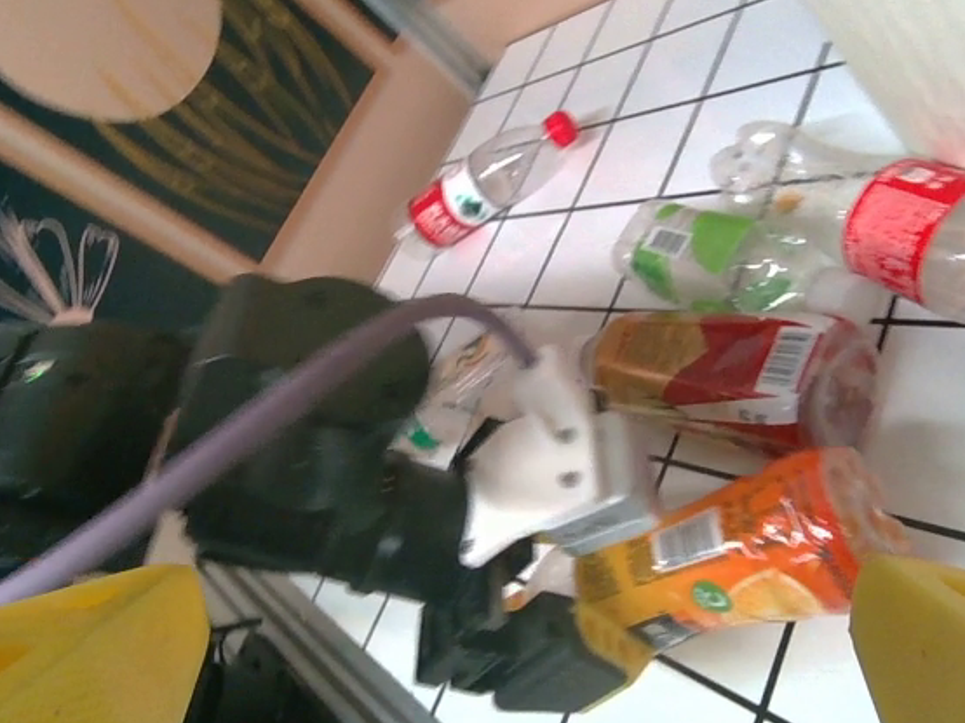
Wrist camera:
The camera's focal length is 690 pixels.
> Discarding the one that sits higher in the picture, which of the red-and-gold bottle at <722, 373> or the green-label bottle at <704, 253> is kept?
the red-and-gold bottle
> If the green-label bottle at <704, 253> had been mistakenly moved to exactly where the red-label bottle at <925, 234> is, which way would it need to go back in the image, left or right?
left
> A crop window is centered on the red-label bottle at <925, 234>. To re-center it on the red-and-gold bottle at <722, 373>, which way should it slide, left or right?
left
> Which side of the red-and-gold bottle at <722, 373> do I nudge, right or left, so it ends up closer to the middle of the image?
right
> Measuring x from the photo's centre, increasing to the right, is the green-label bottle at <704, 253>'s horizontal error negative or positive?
positive
